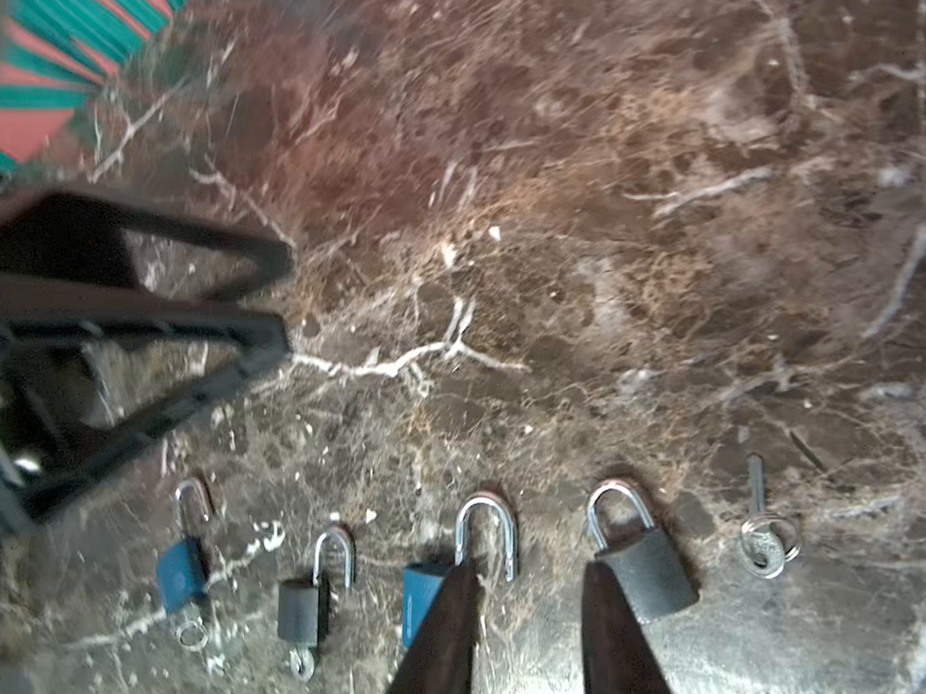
> Measuring the blue padlock seen at 423,576's sideways offset from the gripper along the camera's left-to-right axis, is it positive or negative?
negative
> If this image had been mistakenly mirrored left-to-right, on which side of the blue padlock seen at 423,576 would the dark padlock seen at 644,561 appear, left or right?
left
> Which direction, right or left, do you sweep the dark padlock seen at 644,561 to get it farther from the gripper, as the camera sees it?
right
